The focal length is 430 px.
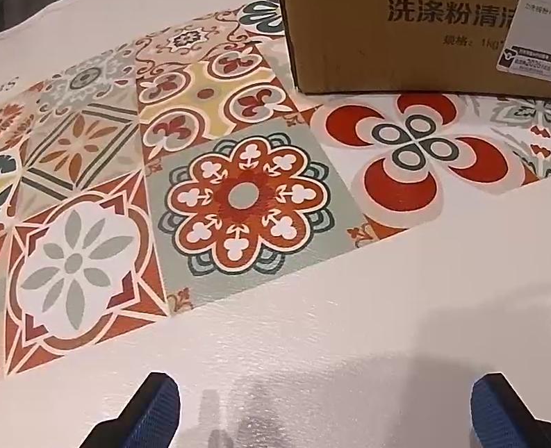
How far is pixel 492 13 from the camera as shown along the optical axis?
0.180 meters

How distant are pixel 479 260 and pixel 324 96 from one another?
13.2 centimetres

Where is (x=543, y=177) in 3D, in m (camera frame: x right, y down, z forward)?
(0.131, -0.026, 0.181)

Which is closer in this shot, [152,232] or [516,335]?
[516,335]

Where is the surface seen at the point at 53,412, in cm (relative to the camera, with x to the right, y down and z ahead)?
(-9.3, 7.3, 14.6)

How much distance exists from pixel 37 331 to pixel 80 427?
2.13 inches

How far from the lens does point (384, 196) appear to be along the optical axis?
18.7 cm

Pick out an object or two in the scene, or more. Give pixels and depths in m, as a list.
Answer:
- patterned runner (87, 210): 0.214 m

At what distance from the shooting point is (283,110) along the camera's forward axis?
23.8cm

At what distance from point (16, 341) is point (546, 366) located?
0.226 m

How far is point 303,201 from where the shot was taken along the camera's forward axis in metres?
0.191

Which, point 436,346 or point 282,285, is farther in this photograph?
point 282,285

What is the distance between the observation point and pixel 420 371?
136mm

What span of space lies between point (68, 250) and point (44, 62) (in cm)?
28.5

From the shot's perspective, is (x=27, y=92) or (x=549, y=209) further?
(x=27, y=92)

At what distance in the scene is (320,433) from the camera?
5.05 inches

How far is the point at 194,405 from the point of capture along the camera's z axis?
141 millimetres

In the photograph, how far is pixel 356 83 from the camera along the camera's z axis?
0.229 m
